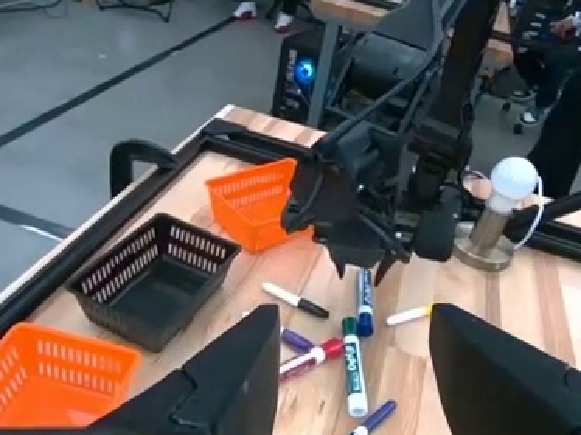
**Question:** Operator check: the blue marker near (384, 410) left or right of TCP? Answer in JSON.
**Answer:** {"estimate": "right"}

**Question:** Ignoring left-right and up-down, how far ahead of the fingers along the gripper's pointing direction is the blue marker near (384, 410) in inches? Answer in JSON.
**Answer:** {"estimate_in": 11.9}

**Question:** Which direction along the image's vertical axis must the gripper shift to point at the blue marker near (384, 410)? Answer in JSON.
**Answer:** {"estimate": "down"}

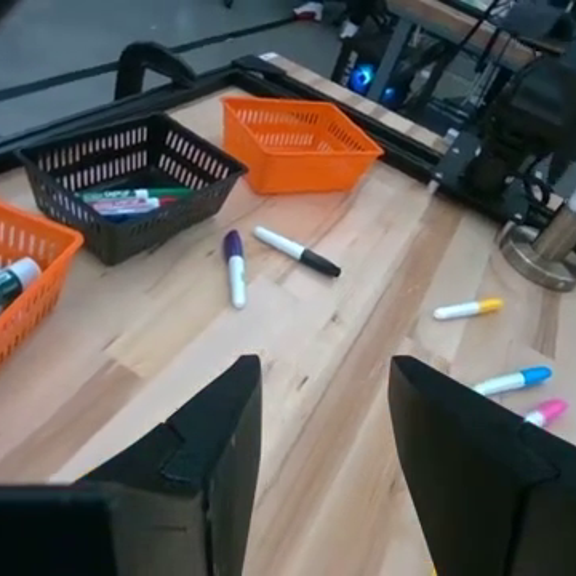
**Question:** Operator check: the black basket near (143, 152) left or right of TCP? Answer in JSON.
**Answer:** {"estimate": "left"}

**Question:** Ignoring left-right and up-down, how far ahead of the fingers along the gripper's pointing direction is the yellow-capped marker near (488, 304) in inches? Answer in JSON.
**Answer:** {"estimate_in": 14.4}

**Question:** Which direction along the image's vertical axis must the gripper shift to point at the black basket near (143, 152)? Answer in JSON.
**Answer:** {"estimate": "up"}

